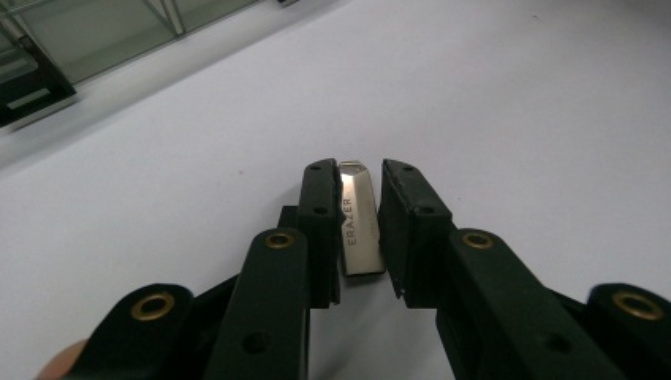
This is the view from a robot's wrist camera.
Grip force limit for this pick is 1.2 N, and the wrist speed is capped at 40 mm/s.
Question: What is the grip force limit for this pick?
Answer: 1.2 N

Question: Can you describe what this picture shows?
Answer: A black two-jawed gripper is positioned around a small silver metal stick marked "ERAZER" on a plain white surface, with part of a dark frame and glass-like panels in the top left corner.

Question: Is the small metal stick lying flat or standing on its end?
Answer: It is lying flat on the surface.

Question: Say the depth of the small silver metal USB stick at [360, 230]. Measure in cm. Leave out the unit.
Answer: 9.5

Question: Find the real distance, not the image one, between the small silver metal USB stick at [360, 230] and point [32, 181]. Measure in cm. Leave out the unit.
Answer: 11.1

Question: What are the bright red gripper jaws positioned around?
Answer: The jaws are black, not red, and they are around a small silver metal stick.

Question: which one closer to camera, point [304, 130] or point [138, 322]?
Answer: point [138, 322]

